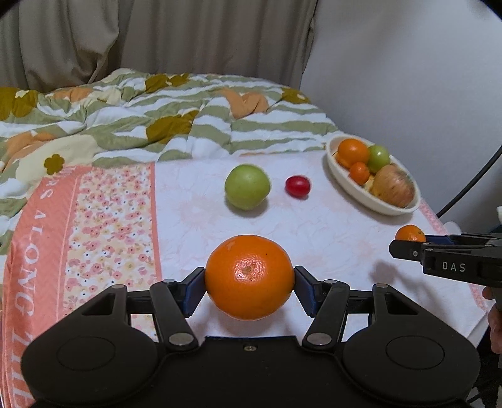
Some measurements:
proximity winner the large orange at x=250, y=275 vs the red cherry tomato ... The large orange
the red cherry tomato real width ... 3 centimeters
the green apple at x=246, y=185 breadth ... 5 centimeters
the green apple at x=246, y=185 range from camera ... 26 centimeters
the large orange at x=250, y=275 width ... 5 centimeters
